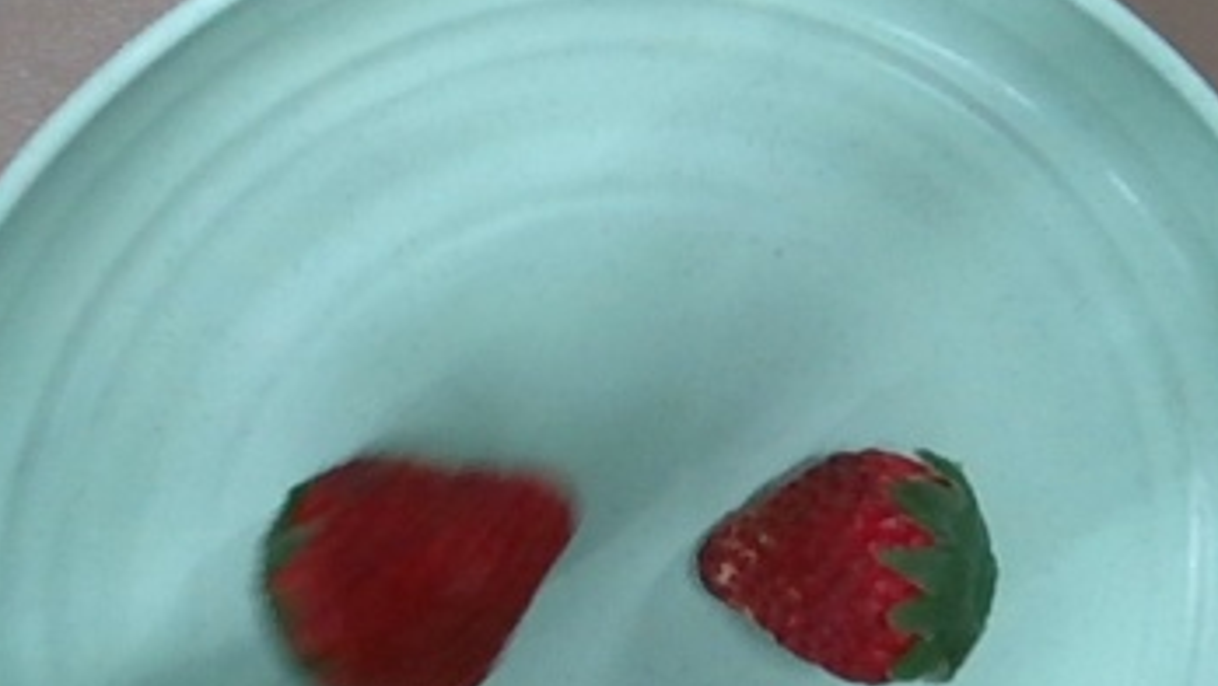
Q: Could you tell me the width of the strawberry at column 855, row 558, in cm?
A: 4 cm.
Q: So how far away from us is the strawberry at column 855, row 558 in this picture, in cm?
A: 16 cm.
